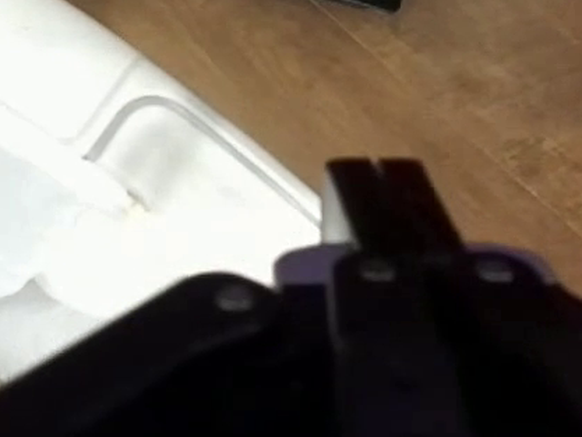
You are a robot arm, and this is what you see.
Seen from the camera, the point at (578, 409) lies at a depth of 0.098 m.
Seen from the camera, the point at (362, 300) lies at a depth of 0.123 m.
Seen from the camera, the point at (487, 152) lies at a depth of 0.930 m.
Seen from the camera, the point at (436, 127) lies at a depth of 0.918 m.
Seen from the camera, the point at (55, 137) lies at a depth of 0.323 m.
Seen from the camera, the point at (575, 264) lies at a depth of 0.952 m.
